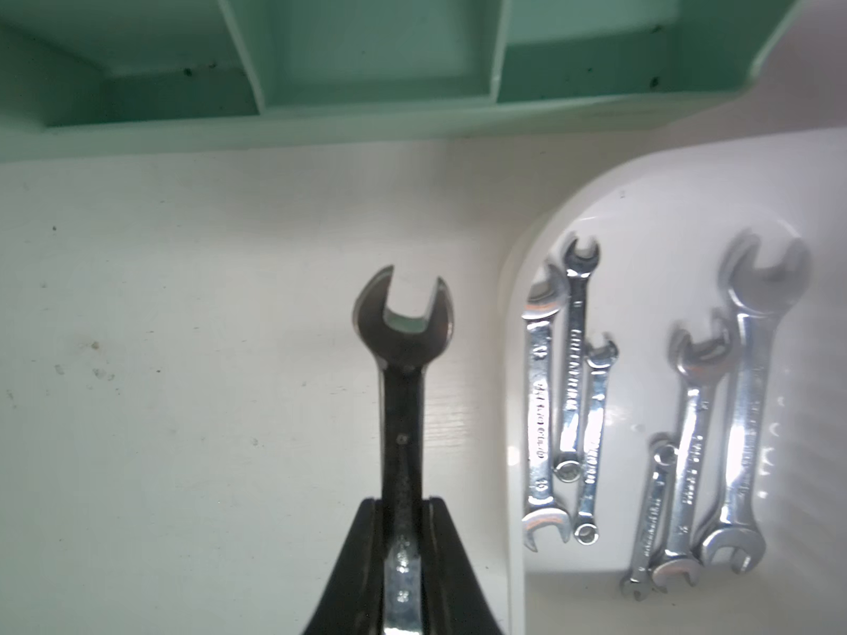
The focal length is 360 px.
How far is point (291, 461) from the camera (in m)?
0.205
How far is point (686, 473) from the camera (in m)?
0.191
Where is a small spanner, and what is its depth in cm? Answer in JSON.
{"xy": [703, 360], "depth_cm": 17.7}
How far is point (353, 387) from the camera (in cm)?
19.2
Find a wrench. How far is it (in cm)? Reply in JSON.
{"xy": [763, 292], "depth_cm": 16.8}
